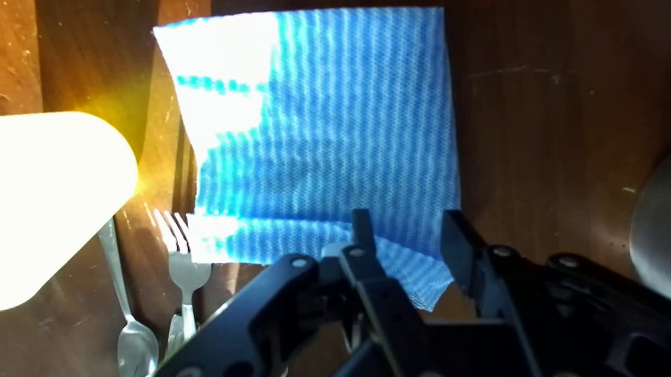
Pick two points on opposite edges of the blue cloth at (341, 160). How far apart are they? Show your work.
Physical span ≈ 13.4 cm
Edges: (197, 171), (456, 153)
Span in the image = √((456 - 197)² + (171 - 153)²) = 260 px
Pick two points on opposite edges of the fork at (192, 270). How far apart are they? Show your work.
Physical span ≈ 2.8 cm
Edges: (170, 275), (211, 266)
Span in the image = √((211 - 170)² + (275 - 266)²) = 42 px
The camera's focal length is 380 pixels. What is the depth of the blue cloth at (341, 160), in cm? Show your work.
Depth = focal length · physical span / span in the image = 380 · 13.4 / 260 = 19.6 cm
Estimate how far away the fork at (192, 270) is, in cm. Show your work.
Depth = focal length · physical span / span in the image = 380 · 2.8 / 42 = 25.3 cm
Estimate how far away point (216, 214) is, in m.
0.20
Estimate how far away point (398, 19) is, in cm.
17.5
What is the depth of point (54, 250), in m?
0.16
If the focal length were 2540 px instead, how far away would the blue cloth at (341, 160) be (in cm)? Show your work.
Depth = focal length · physical span / span in the image = 2540 · 13.4 / 260 = 130.9 cm
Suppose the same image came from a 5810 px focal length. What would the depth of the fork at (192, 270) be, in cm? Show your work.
Depth = focal length · physical span / span in the image = 5810 · 2.8 / 42 = 387.3 cm
